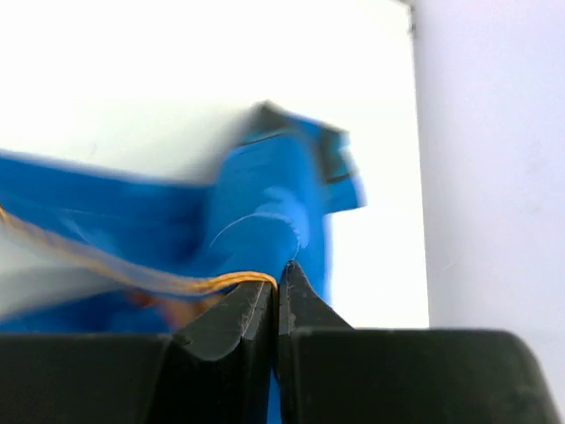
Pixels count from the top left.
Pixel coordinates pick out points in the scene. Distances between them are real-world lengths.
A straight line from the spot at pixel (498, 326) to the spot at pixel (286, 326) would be 65.8 centimetres long.
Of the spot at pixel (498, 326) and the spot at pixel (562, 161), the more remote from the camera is the spot at pixel (498, 326).
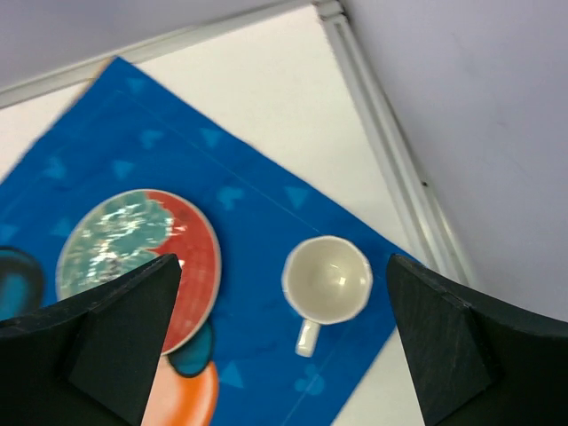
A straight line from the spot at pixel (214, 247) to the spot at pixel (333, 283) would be 15.7 centimetres long.
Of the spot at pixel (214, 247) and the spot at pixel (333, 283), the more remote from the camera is the spot at pixel (214, 247).
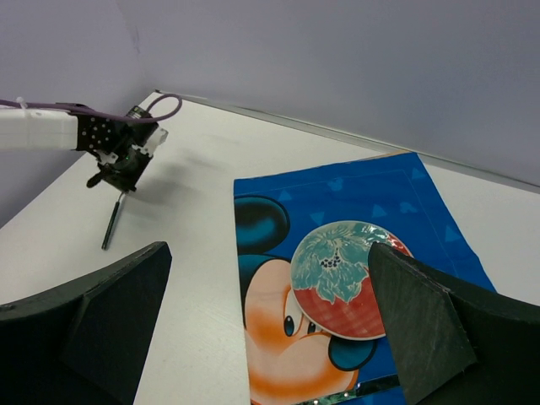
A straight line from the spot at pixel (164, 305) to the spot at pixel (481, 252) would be 57.1 centimetres long.
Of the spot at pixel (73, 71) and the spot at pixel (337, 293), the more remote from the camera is the spot at pixel (73, 71).
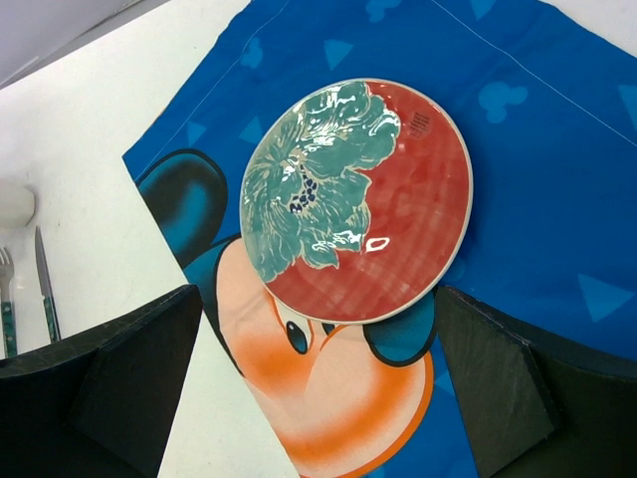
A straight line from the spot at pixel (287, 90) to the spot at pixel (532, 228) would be 26.9 centimetres long.
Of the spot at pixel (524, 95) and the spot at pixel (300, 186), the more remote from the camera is the spot at pixel (300, 186).
